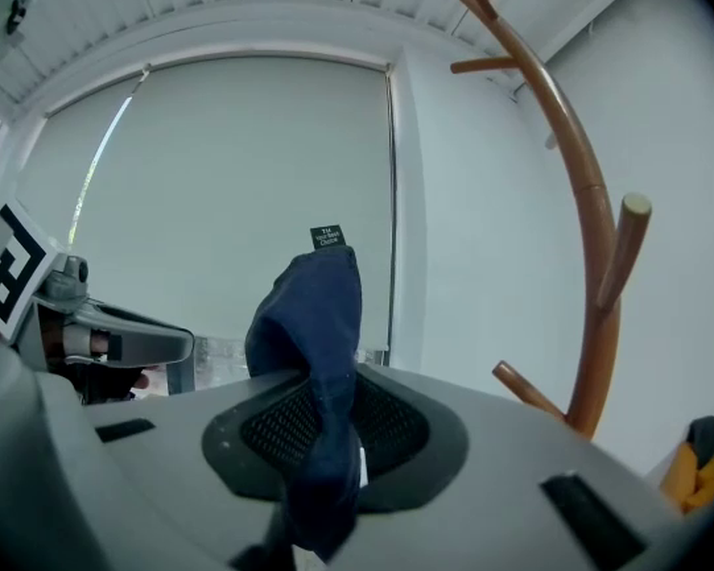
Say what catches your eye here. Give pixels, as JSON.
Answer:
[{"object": "coat stand", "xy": [590, 227]}]

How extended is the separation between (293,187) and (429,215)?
0.56m

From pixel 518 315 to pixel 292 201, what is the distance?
3.528ft

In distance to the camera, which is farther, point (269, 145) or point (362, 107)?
point (362, 107)

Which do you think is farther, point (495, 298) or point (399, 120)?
point (399, 120)

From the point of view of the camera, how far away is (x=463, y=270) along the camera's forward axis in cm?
67.6

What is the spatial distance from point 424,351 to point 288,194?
78.8 cm

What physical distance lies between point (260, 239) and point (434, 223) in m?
0.65

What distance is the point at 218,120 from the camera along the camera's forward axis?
662 mm

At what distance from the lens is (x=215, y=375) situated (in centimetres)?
88.1

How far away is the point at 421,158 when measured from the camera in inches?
26.44

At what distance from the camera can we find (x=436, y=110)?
28.31 inches

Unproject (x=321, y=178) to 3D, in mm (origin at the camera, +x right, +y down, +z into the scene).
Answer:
(-150, -469, 792)

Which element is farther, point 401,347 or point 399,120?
point 399,120

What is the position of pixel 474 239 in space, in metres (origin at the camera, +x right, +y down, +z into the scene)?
(0.449, -0.168, 0.700)

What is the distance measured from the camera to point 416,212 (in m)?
0.72

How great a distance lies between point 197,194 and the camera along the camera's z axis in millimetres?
641

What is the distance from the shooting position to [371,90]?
0.90m
